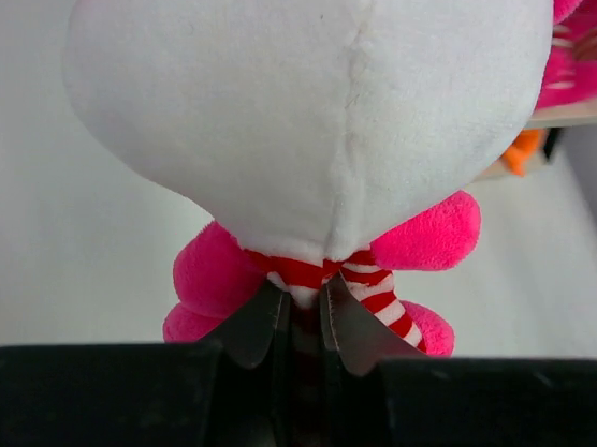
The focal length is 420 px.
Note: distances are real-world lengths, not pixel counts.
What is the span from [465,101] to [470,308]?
0.60 m

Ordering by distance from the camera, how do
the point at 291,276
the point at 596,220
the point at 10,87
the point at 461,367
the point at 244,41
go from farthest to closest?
the point at 596,220 → the point at 10,87 → the point at 291,276 → the point at 244,41 → the point at 461,367

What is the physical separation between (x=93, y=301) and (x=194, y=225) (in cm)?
13.3

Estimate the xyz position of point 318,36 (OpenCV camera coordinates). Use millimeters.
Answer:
(4, -39, 88)

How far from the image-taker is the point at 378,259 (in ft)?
0.43

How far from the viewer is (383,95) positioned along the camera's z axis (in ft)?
0.31

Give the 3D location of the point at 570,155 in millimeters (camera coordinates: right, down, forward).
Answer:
(574, -143, 867)

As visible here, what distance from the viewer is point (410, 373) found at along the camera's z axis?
0.113 ft

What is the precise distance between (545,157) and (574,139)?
9.1cm

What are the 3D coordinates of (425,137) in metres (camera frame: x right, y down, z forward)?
(0.032, -0.022, 0.104)

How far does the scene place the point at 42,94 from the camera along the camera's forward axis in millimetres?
458

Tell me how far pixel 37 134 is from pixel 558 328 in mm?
829

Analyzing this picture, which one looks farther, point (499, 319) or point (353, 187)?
point (499, 319)

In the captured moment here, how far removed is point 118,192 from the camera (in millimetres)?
463

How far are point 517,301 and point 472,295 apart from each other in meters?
0.10

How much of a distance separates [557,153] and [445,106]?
941 millimetres

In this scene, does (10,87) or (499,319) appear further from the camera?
(499,319)

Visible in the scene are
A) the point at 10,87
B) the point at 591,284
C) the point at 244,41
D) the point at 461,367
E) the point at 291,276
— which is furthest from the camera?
the point at 591,284

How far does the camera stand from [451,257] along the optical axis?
138 millimetres

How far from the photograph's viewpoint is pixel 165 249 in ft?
1.53

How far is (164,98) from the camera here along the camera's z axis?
0.09 metres

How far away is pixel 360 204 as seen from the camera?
0.11 meters

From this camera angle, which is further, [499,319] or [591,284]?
[591,284]
